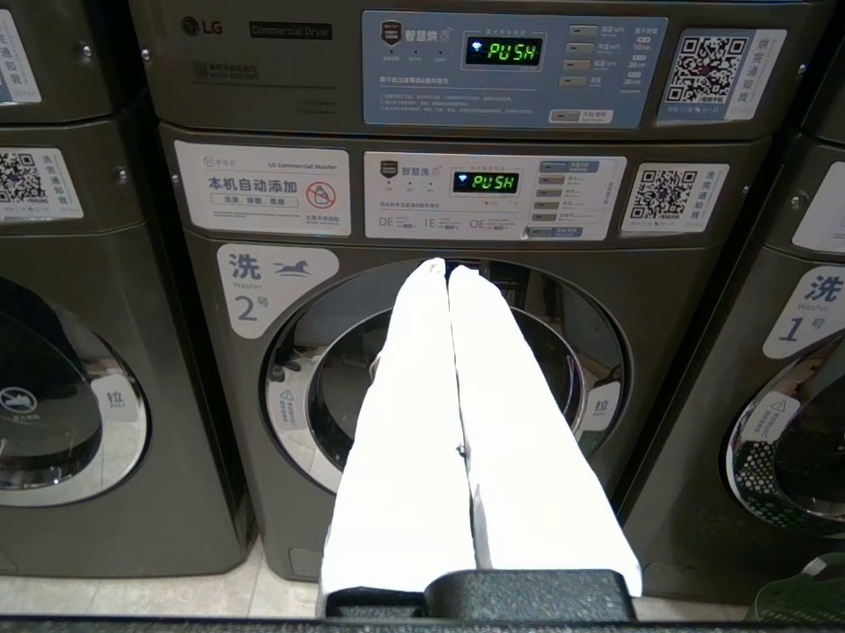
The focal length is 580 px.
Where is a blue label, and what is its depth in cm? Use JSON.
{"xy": [461, 69], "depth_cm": 55.1}
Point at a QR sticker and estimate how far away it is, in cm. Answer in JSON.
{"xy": [24, 172], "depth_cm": 63.6}
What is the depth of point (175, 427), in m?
0.932
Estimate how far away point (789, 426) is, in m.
0.852
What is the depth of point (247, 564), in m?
1.257
